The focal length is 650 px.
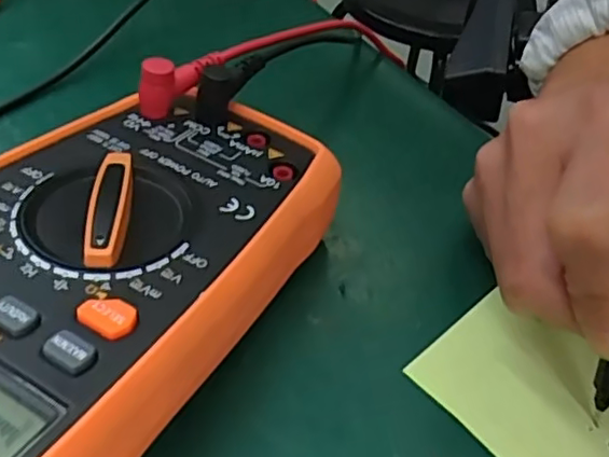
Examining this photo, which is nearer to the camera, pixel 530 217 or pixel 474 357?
pixel 530 217

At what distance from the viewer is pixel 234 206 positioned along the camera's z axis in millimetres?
190

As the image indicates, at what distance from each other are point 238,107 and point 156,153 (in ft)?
0.123

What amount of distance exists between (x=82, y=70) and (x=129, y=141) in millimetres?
105

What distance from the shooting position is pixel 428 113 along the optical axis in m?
0.292

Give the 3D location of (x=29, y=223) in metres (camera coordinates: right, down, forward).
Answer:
(-0.072, -0.002, 0.175)

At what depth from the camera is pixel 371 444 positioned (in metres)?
0.185

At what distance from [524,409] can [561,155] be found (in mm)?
76

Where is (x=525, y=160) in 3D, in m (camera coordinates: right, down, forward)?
(0.063, -0.020, 0.182)

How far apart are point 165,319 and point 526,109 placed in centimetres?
11.6

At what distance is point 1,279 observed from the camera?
0.160 metres

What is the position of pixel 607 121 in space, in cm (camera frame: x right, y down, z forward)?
(7.8, -2.8, 16.4)

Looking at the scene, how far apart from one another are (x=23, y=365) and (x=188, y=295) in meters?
0.039

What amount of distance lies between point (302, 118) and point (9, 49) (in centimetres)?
14.0

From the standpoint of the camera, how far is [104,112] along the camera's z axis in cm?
21.5

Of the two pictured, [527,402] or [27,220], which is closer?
[27,220]

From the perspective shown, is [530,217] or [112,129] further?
[112,129]

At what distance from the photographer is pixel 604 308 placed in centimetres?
16.3

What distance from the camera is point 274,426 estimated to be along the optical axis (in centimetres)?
18.5

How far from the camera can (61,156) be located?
197 millimetres

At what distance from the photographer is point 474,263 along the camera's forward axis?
9.31 inches
